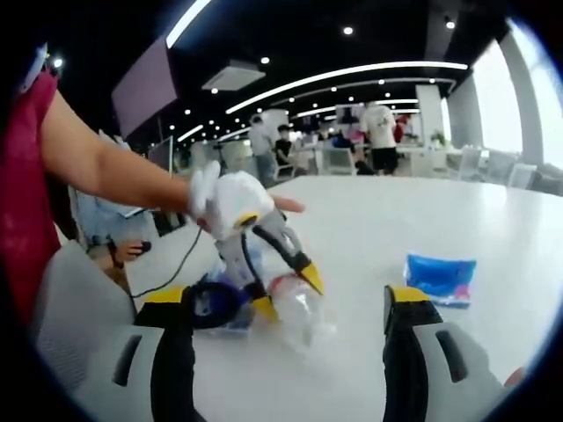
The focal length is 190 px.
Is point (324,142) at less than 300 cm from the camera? no
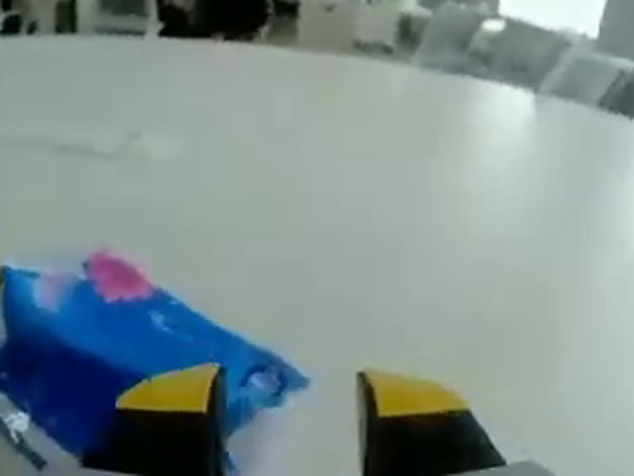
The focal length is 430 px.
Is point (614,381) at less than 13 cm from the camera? no
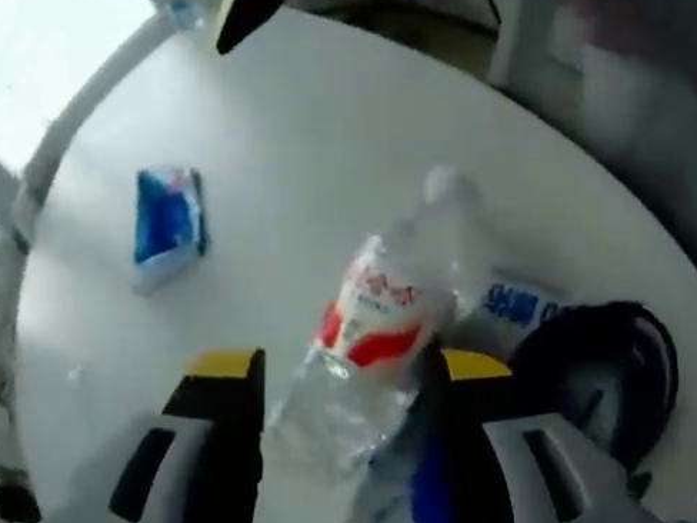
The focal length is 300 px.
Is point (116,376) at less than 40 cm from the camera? yes
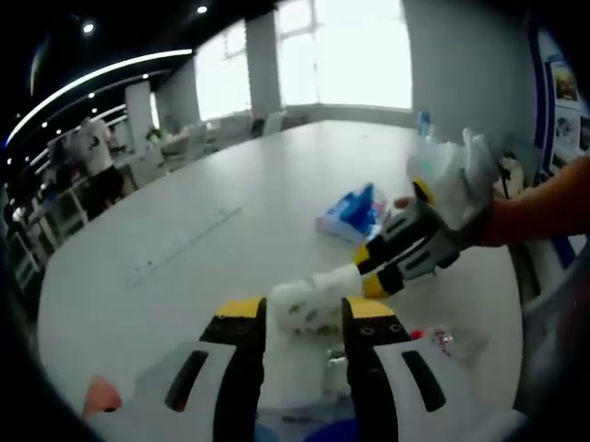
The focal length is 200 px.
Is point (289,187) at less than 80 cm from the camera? yes
